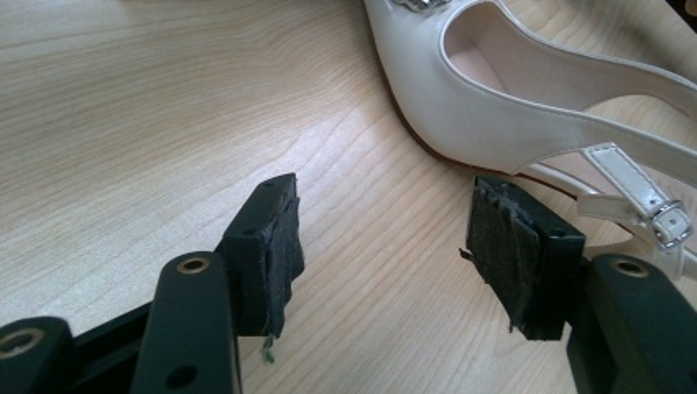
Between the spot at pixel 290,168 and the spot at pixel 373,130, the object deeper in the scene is the spot at pixel 373,130.
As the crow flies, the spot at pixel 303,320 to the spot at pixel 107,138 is ten centimetres.
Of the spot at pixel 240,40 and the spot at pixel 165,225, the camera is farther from the spot at pixel 240,40.
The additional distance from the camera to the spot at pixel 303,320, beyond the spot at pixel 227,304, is seven centimetres.
